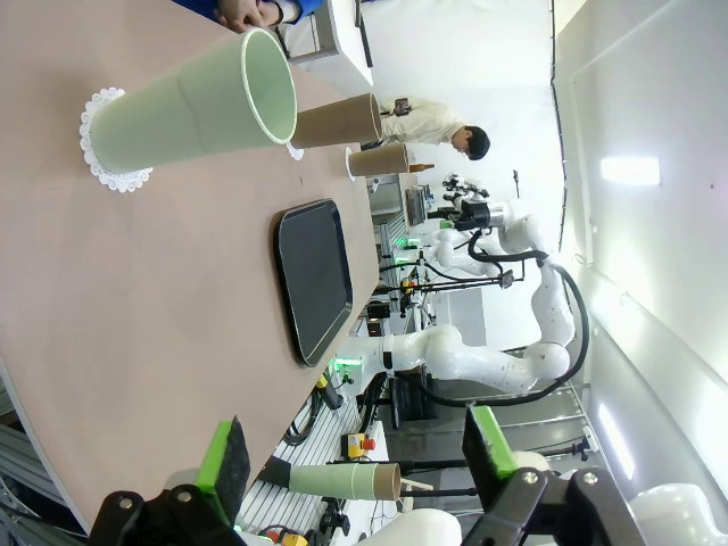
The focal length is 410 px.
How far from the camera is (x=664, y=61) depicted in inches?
69.52

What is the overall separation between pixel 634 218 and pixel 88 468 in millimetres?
3419

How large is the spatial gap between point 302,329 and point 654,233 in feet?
9.225

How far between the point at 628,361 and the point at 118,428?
3754 mm

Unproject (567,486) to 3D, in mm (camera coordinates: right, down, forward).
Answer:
(55, 56, 91)

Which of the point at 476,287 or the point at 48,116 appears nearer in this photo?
the point at 48,116

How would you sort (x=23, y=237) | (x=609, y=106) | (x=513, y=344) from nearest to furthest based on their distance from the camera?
(x=23, y=237) → (x=609, y=106) → (x=513, y=344)

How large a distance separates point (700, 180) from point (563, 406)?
10.262ft

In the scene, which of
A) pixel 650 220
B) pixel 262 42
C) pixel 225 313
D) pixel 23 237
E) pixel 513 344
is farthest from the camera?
pixel 513 344

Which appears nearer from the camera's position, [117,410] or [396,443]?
[117,410]

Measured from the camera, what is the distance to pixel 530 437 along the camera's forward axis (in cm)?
379.6

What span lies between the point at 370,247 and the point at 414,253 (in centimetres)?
176.5

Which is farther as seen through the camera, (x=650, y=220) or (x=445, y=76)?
(x=445, y=76)

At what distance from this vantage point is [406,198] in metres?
2.603

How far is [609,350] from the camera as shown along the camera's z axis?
3425 mm

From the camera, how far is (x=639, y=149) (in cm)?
237.8

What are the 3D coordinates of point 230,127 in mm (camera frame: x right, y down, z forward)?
(-86, -98, 252)

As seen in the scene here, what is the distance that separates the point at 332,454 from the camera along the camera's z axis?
1141mm

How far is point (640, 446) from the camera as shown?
2.682 metres

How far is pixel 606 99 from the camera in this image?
2690 millimetres

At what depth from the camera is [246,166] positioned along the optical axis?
21.48 inches

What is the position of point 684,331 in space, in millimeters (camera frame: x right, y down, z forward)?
(2130, 362, 2106)

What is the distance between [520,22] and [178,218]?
3.281 metres
